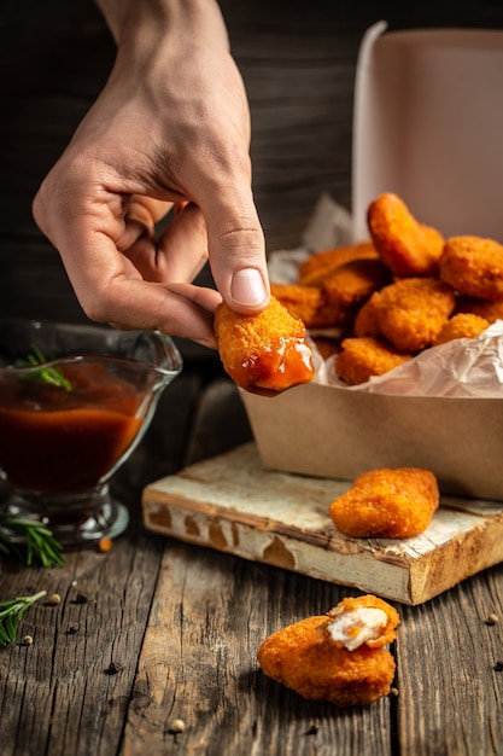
What's the distance from my viewpoint to the bitten nugget at [335, 653]?
Answer: approx. 534 mm
How far is pixel [136, 349] to the bitten nugget at [335, 653]?
Answer: approx. 215 mm
1300 mm — is pixel [475, 143] closer than that to the camera?
Answer: yes
Pixel [136, 349] is less than 500 mm from camera, true?
Answer: no
Estimate the distance from the camera to pixel [305, 416].
Answer: approx. 669 mm
